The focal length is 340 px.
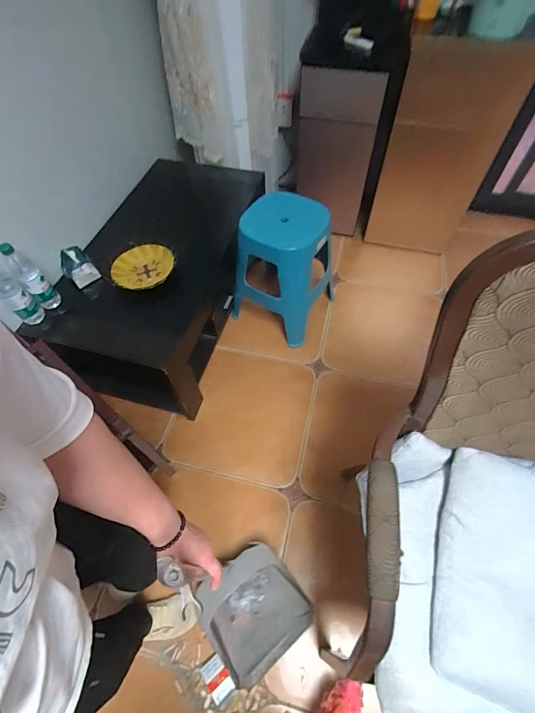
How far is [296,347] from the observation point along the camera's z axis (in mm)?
1451

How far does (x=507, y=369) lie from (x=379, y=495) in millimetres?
267

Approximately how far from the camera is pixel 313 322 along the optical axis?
1.481m

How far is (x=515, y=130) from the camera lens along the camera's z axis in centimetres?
154.5

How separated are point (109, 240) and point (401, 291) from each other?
1.488m

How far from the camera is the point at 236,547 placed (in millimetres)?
1007

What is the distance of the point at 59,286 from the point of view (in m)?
1.102

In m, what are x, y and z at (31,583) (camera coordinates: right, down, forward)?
(-0.157, 0.151, 0.228)

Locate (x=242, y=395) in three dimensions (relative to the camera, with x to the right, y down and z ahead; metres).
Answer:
(-0.097, 0.156, 1.356)

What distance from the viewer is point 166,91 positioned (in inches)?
53.74

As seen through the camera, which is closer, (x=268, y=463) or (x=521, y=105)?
(x=268, y=463)

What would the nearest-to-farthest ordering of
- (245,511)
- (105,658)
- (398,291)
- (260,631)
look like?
(105,658), (260,631), (245,511), (398,291)

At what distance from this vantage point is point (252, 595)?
95.9 centimetres

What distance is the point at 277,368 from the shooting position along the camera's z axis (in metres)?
1.413

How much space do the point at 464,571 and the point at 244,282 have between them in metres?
1.094

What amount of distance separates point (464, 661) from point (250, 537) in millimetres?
631

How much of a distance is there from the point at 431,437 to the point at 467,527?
16.1 cm

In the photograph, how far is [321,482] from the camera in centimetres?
115.1

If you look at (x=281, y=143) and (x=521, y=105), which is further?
(x=281, y=143)

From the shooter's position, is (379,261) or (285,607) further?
(379,261)

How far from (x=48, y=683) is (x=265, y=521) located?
86.1cm

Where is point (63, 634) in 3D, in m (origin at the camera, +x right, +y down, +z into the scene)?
(-0.176, 0.240, 0.295)

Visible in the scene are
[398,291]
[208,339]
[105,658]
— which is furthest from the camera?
[398,291]
